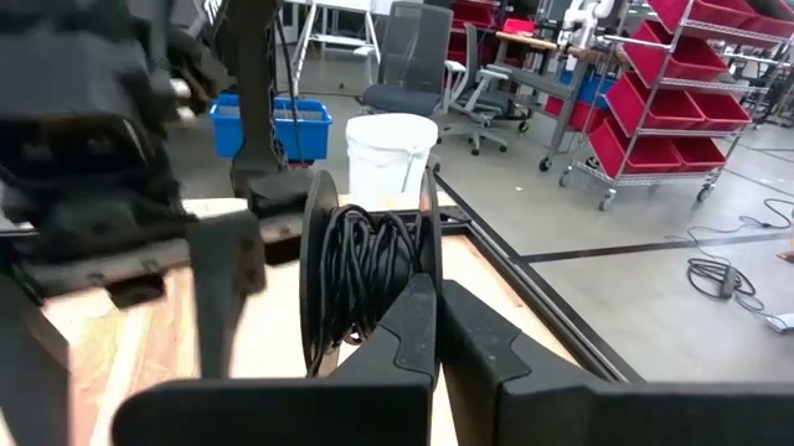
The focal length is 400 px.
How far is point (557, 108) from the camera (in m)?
3.392
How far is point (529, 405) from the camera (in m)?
0.051
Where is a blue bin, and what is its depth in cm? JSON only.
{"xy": [315, 122], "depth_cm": 195.1}
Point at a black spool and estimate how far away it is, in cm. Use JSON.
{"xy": [324, 315], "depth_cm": 11.6}
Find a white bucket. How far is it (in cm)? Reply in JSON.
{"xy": [392, 138], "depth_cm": 176.1}
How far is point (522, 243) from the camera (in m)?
2.292
